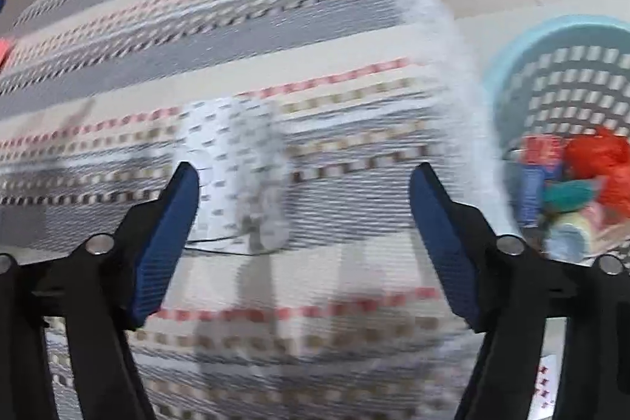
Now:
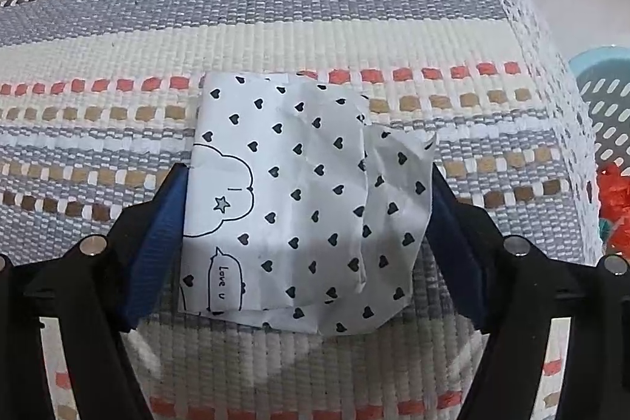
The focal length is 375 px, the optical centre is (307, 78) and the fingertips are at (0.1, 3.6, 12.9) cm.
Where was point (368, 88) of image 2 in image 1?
[287, 97]
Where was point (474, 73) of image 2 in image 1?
[368, 72]
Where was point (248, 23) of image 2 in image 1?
[216, 64]
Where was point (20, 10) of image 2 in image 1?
[67, 77]
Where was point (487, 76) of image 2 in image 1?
[378, 73]
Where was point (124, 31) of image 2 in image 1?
[140, 82]
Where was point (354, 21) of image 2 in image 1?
[286, 50]
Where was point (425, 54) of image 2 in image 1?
[334, 65]
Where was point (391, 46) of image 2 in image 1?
[311, 63]
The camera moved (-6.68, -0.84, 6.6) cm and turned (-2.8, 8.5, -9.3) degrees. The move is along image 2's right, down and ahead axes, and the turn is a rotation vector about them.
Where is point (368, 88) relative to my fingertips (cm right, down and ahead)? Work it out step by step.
Match in image 1: (287, 97)
Lens distortion: small
Corrected for the turn = (287, 97) rotated by (2.8, -8.5, 9.3) degrees = (229, 71)
Disparity in x = 229 - 368 = -139 px
Pixels from centre = 229 - 307 = -78 px
Depth = (focal length × move right - pixels from centre × move ahead) / disparity = (375 × (-6.68) - (-78) × 6.6) / (-139) = (-2505 - (-514.8)) / (-139) = -1990.2 / (-139) = 14.3 cm
Right of the camera = (x - centre x) × depth / focal length = (368 - 307) × 14.3 / 375 = 2.3 cm
Down from the camera = (y - centre y) × depth / focal length = (88 - 78) × 14.3 / 375 = 0.4 cm
Offset = (right, down, depth) - fingertips = (2.3, 0.4, 14.3) - (0.1, 3.6, 12.9) = (2.2, -3.2, 1.4) cm
Between the fingers? no
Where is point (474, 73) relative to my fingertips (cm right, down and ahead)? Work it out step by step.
Match in image 1: (368, 72)
Lens distortion: too large to triangulate
Depth ≈ 14.6 cm
Right of the camera ≈ 7.0 cm
Down from the camera ≈ -0.2 cm
Offset = (right, down, depth) - fingertips = (7.0, -0.2, 14.6) - (0.1, 3.6, 12.9) = (6.9, -3.8, 1.7) cm
Between the fingers? no
